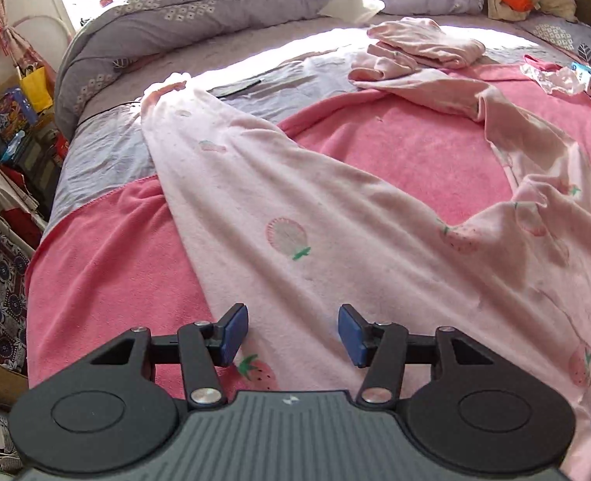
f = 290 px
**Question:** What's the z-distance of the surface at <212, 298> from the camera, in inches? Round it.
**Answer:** Looks like 7 in.

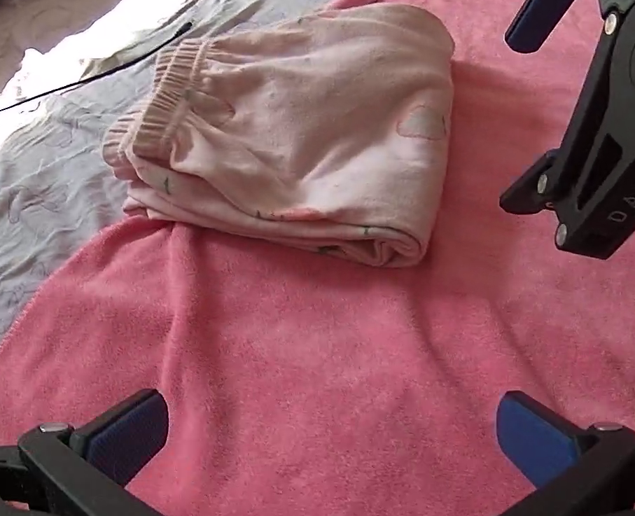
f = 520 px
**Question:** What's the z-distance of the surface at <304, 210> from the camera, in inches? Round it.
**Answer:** Looks like 11 in.

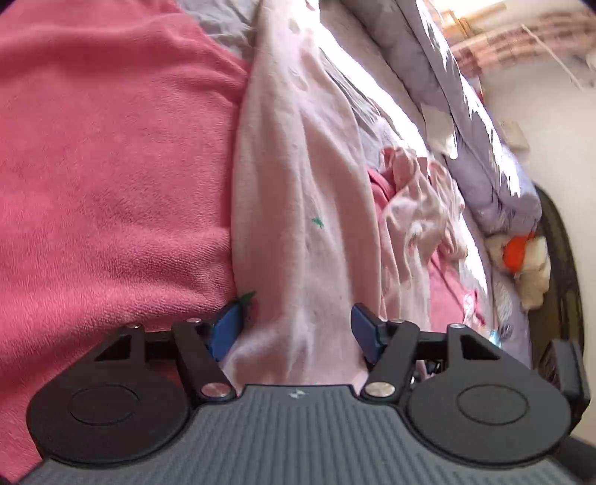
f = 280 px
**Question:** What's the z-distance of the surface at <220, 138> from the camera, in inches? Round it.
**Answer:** Looks like 7 in.

